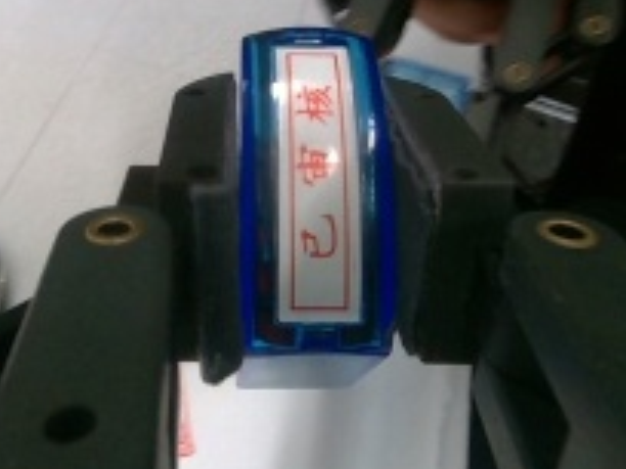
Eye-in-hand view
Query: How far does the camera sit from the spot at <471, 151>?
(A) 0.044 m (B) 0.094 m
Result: B
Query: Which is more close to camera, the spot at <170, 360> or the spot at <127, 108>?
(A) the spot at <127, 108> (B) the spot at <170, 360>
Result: B
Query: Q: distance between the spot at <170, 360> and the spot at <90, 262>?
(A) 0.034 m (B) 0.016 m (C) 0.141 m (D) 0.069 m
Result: B
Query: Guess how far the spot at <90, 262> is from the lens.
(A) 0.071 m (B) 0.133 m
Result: A
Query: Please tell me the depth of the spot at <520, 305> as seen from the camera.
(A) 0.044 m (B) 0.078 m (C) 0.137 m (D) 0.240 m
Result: B
